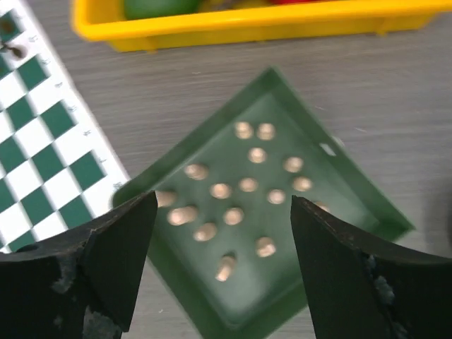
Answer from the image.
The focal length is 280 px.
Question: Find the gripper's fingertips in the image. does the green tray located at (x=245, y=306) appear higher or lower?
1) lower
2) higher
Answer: 1

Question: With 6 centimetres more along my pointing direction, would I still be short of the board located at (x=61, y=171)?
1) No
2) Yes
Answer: 2

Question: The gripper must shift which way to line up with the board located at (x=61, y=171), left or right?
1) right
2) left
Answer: 2

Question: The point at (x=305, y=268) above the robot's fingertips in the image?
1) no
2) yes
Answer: 1

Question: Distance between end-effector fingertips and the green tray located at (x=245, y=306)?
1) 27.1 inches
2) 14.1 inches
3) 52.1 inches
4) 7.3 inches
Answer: 4

